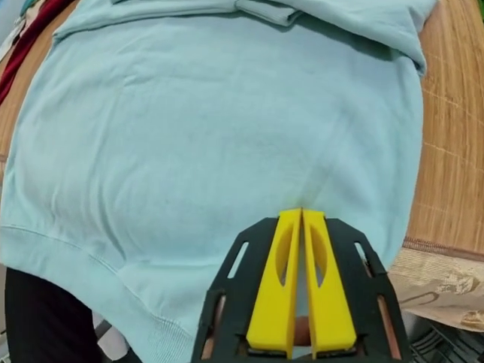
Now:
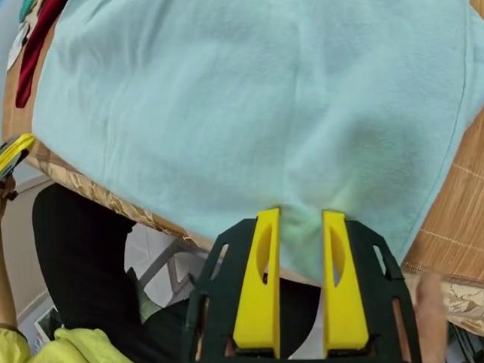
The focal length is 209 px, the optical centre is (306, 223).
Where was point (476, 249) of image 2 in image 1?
[466, 219]
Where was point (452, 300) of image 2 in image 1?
[459, 277]
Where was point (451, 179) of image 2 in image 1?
[432, 157]
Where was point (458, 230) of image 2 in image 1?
[447, 201]
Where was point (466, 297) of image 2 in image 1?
[469, 272]
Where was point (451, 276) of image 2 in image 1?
[452, 248]
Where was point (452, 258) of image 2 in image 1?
[449, 230]
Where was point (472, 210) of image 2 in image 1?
[454, 183]
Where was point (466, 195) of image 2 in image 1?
[446, 170]
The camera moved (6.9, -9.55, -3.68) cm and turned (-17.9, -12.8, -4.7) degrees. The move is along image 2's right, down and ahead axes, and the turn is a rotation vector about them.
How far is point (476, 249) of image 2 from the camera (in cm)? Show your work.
Same point in image 1: (466, 219)
Lens distortion: too large to triangulate
Depth by eye ≈ 24.2 cm
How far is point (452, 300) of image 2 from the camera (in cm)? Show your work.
Same point in image 1: (459, 277)
Lens distortion: too large to triangulate
Depth by eye ≈ 27.8 cm
